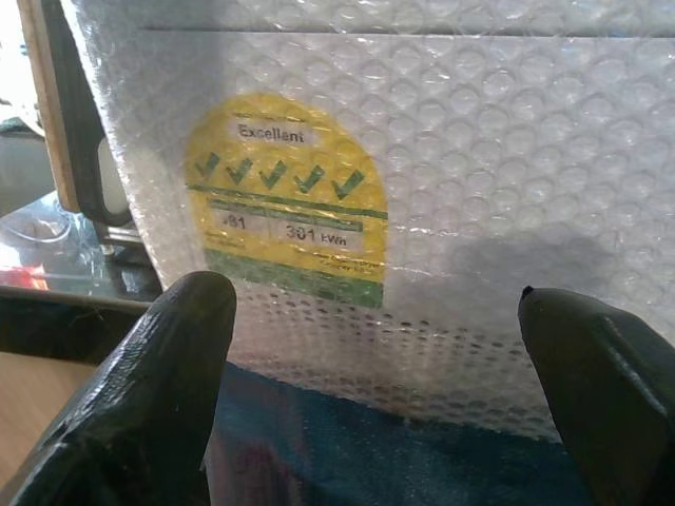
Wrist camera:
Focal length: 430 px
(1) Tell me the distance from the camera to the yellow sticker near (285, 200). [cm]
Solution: 16.0 cm.
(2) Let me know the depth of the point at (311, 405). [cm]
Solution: 26.1 cm.
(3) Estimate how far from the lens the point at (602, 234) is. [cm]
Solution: 12.9 cm.
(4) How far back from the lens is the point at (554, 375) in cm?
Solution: 8.7 cm.
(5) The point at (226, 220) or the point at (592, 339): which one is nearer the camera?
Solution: The point at (592, 339).
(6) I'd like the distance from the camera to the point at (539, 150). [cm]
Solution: 12.0 cm.
